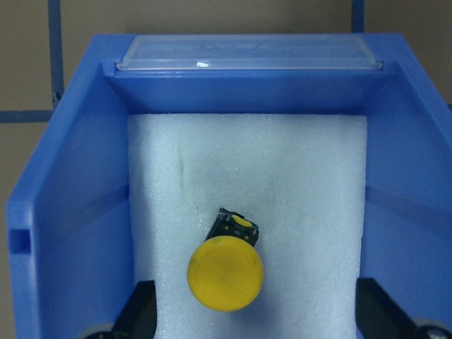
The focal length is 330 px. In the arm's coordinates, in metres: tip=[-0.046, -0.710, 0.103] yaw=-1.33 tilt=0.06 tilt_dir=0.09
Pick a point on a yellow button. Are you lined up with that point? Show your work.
Yellow button: at (224, 273)
Going straight down, the gripper lands at: (252, 285)
Error right in the image ≈ -0.014 m
Error up in the image ≈ 0.006 m
Image right, in the arm's axes = (cos(yaw), sin(yaw)) = (cos(-1.33), sin(-1.33)) = (0.238, -0.971)
Image up, in the arm's axes = (-sin(yaw), cos(yaw)) = (0.971, 0.238)
Move = error right · image right + error up · image up = -0.014 · (0.238, -0.971) + 0.006 · (0.971, 0.238) = (0.002, 0.015) m
Goal = tip + move = (-0.046, -0.710) + (0.002, 0.015) = (-0.044, -0.695) m
Distance to move = √(0.002² + 0.015²) = 0.015 m
Lined up (within 0.02 m)? 0.015 < 0.02, so yes
